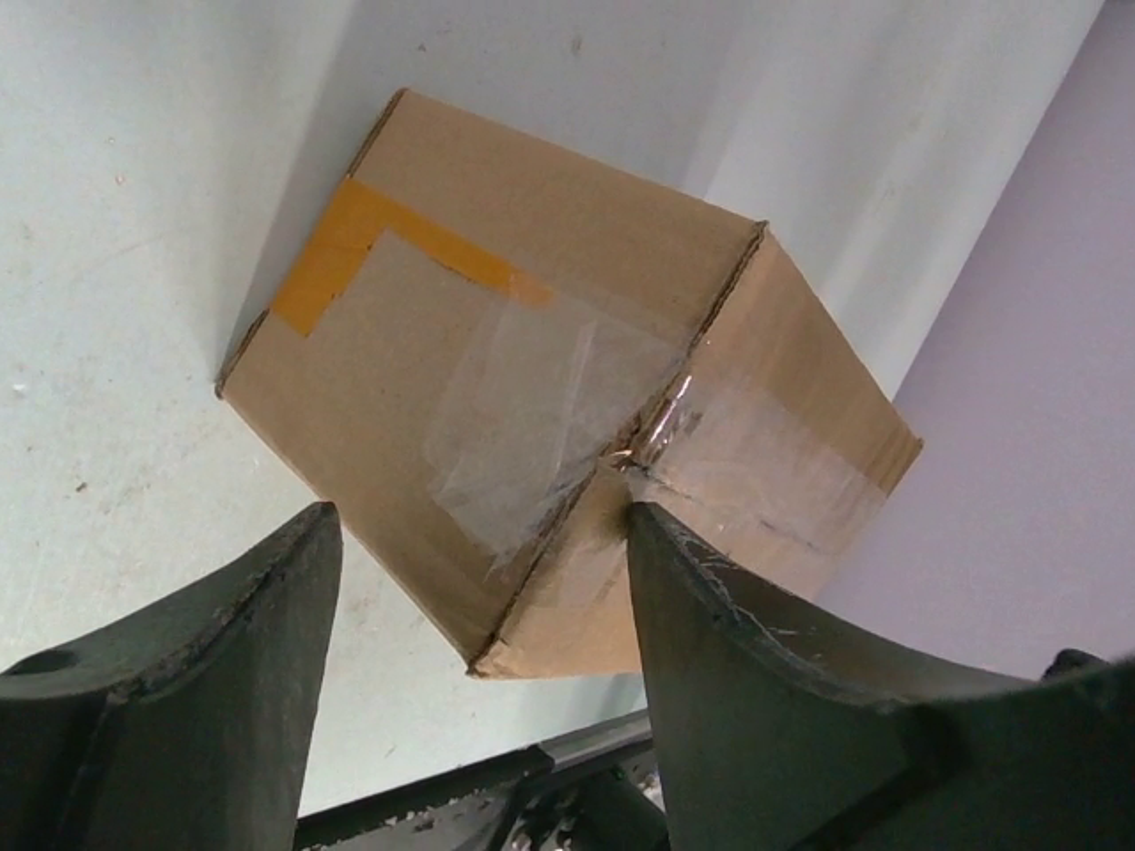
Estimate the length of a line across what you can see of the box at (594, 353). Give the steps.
True span ≈ 10.3 cm
Opposite edges: (372, 554), (743, 219)
Span in pixels = √((743 - 372)² + (554 - 219)²) = 500 px
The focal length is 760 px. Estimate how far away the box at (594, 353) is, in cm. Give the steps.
Depth = focal length × true span / span in pixels = 760 × 10.3 / 500 = 15.7 cm
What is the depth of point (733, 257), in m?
0.145
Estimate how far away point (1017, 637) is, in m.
0.649
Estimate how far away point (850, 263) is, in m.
0.486
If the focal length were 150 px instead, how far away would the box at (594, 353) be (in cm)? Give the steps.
Depth = focal length × true span / span in pixels = 150 × 10.3 / 500 = 3.1 cm
